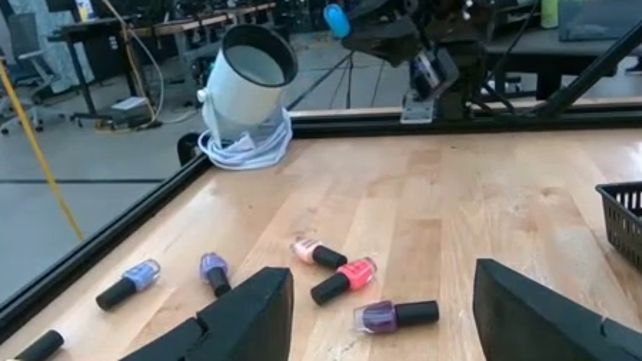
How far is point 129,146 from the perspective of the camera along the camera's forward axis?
364.6 cm

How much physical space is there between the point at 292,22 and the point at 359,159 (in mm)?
3874

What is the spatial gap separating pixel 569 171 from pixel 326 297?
0.368m

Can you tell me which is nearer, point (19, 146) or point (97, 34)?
point (97, 34)

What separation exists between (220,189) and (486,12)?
1.317 feet

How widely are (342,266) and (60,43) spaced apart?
13.748 feet

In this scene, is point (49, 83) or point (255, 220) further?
point (49, 83)

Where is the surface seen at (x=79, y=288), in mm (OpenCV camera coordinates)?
(-236, 107, 457)

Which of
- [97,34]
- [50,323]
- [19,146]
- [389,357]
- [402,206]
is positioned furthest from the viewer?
[19,146]

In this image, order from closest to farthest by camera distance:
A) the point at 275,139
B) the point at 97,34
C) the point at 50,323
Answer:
the point at 50,323 → the point at 275,139 → the point at 97,34

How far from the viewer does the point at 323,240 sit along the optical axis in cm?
48.0

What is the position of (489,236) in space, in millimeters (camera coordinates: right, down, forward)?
(166, 55, 448)

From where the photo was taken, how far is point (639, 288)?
1.140 ft

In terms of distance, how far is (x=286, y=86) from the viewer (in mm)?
669

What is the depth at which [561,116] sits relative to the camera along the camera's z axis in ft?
2.270

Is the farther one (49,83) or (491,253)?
(49,83)

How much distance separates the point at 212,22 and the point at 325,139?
132.88 inches

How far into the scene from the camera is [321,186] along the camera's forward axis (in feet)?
2.006

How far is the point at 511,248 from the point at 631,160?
27.3 cm

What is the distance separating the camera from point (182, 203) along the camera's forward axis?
2.029ft

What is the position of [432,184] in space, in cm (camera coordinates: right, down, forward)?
(13.9, 0.6, 57.3)

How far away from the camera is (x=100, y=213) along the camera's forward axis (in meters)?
2.534

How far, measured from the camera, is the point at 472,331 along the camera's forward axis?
0.332 meters
